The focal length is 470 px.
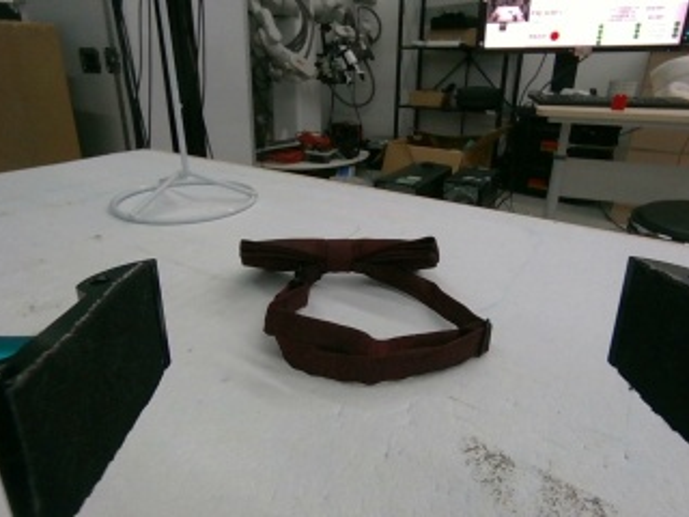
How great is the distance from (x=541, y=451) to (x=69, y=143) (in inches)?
82.64

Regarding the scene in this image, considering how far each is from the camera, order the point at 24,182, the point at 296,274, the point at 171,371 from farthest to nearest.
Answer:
1. the point at 24,182
2. the point at 296,274
3. the point at 171,371

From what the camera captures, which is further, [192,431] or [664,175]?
[664,175]

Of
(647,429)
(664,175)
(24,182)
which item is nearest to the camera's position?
(647,429)

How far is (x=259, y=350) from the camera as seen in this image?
0.752 ft

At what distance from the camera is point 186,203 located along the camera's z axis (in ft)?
1.490

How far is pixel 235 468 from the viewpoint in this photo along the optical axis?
16.4 centimetres

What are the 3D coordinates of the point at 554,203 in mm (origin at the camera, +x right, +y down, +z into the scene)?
(787, -206, 1764)

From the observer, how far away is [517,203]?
2662 mm

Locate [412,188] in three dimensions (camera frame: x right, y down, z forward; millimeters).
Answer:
(241, -250, 1679)

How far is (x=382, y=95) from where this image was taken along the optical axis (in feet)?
11.265

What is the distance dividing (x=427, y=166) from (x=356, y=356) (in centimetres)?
182.0

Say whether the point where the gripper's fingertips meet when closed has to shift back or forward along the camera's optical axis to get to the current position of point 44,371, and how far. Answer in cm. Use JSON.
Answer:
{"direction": "back", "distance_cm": 5.7}

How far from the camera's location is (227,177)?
21.46 inches

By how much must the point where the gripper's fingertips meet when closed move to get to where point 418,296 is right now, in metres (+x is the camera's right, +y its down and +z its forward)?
(0.036, 0.016, 0.163)

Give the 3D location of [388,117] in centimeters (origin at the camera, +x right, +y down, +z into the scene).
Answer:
(32.4, -104.4, 346.6)

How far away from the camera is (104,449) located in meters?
0.069

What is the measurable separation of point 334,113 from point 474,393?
3644 mm

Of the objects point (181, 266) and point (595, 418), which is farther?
point (181, 266)

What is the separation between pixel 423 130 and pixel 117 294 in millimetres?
3500

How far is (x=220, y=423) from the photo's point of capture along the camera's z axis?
184mm

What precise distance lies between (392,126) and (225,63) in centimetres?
148.8

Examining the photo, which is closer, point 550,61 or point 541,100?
point 541,100

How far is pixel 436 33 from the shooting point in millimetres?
3112

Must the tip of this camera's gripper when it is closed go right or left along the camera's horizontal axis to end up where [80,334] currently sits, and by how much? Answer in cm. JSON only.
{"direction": "left", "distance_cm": 4.3}

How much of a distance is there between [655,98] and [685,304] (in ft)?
5.264

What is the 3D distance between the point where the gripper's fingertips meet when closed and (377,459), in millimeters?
87
